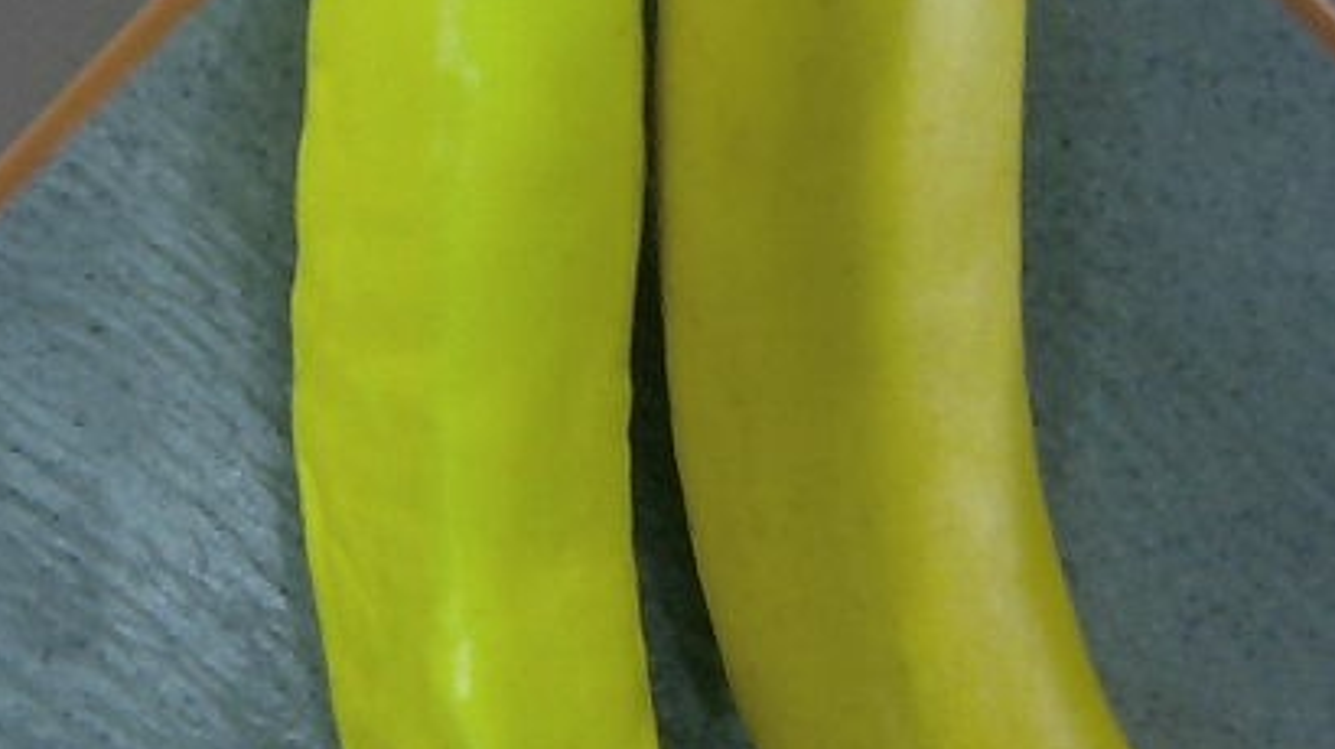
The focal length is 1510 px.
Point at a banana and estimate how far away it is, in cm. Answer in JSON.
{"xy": [477, 76], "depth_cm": 15.6}
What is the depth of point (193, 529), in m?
0.18
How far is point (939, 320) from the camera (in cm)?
16.0
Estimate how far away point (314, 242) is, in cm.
16.6
